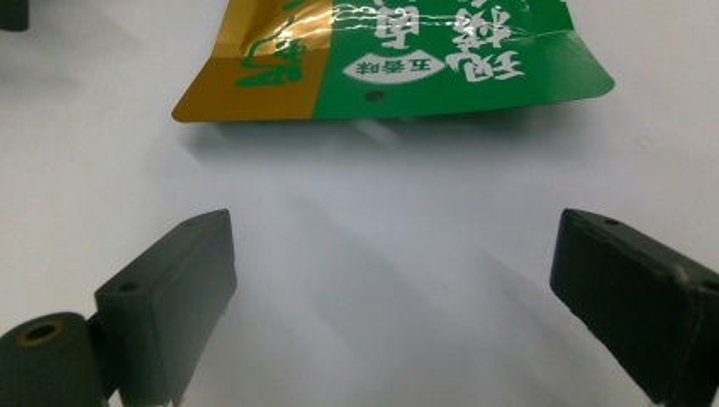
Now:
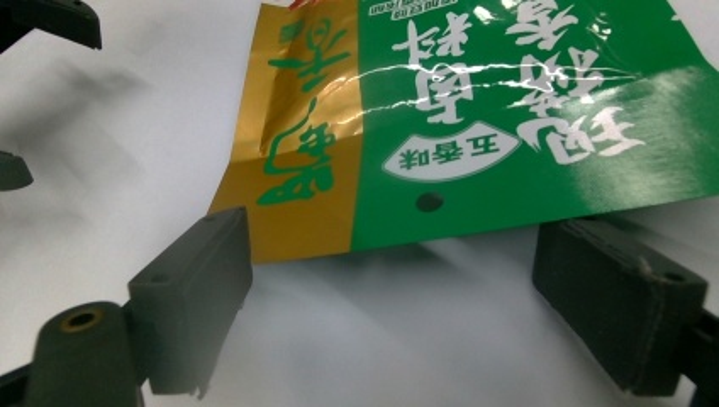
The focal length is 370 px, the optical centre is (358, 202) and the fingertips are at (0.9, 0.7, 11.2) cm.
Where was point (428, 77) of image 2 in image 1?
[387, 13]
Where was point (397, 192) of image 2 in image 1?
[351, 87]
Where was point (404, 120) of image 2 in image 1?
[364, 42]
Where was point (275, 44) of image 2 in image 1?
out of view
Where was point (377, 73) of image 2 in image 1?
[347, 5]
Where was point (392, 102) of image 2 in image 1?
[356, 28]
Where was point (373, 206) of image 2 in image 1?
[332, 94]
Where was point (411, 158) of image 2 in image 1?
[365, 68]
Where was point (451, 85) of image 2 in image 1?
[404, 22]
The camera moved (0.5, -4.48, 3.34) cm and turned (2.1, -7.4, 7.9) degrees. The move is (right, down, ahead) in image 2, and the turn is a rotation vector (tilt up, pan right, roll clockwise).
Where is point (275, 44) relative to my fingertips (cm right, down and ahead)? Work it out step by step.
Match in image 1: out of view, so can't triangulate
Depth by eye ~ 18.1 cm
Right of the camera = (x - centre x) * depth / focal length = (275 - 358) * 18.1 / 370 = -4.1 cm
Down from the camera = (y - centre y) * depth / focal length = (44 - 202) * 18.1 / 370 = -7.7 cm
From the fingertips = (right, down, depth) - fingertips = (-4.1, -7.7, 18.1) - (0.9, 0.7, 11.2) = (-5.0, -8.4, 6.9) cm
Between the fingers? no
